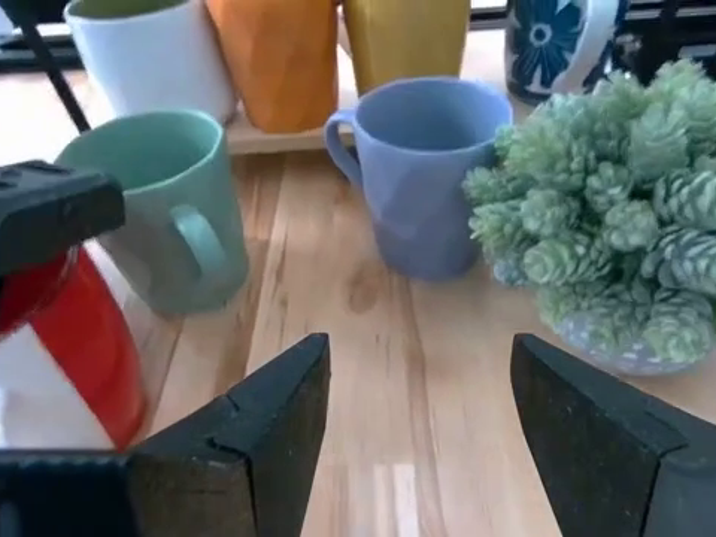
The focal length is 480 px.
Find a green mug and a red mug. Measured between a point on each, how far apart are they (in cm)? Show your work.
Green mug: at (176, 251), depth ≈ 25.8 cm
Red mug: at (44, 390), depth ≈ 17.2 cm
Gap across the image ≈ 5.5 cm
Depth gap = 25.8 - 17.2 = 8.6 cm
Distance = √(gap across the image² + depth gap²) = √(5.5² + 8.6²) = 10.2 cm
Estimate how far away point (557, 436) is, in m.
0.09
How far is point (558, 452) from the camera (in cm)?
8.4
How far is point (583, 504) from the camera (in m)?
0.08
